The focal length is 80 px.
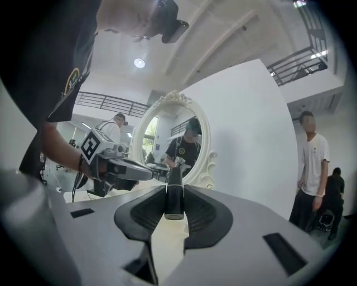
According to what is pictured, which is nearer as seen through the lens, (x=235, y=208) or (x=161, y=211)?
(x=235, y=208)

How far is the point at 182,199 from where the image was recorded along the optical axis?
0.318 feet

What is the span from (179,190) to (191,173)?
363 millimetres

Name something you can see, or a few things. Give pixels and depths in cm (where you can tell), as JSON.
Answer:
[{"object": "tube", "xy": [174, 195], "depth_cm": 9.8}, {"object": "white shirt", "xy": [312, 167]}]

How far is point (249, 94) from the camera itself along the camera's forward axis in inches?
18.62

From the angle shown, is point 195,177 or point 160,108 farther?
point 160,108

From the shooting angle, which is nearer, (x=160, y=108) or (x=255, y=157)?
(x=255, y=157)

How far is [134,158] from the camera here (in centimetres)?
58.9

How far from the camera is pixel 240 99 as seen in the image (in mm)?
535

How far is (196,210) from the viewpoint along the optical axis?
70mm

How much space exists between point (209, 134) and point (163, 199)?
1.480 ft

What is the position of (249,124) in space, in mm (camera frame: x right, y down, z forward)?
(485, -122, 457)

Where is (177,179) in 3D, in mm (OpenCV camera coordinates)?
(0, 53, 115)

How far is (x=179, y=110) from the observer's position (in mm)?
603

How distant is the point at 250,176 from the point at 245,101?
21.25 inches

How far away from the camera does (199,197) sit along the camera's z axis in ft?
0.233

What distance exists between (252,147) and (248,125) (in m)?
0.151

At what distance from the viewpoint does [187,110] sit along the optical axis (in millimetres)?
576
